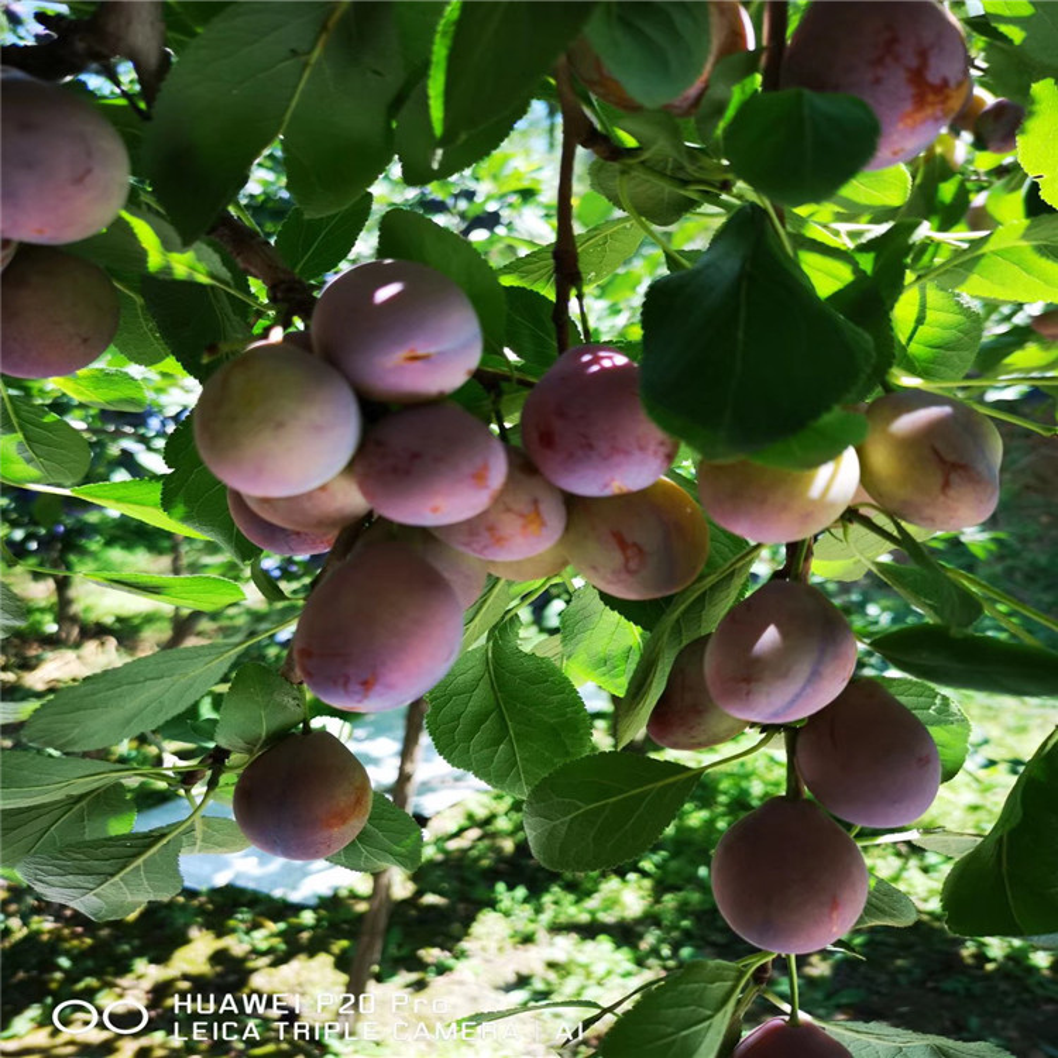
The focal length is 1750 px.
Along the camera's viewing axis, the small unripe plum at column 277, row 422 is 14.9 inches out.
The spot at column 203, row 488 has a depth from the camera of 21.9 inches.
The camera is separated from the green leaf at column 744, row 344 by 15.2 inches.
In camera coordinates, the spot at column 89, row 865 has a depth of 22.1 inches.
The camera is separated from the spot at column 270, row 469 by 15.0 inches.
Looking through the camera, the spot at column 378, row 123 is about 17.2 inches away.
Between the small unripe plum at column 277, row 422 and the spot at column 203, row 488, the distance is 7.4 inches.
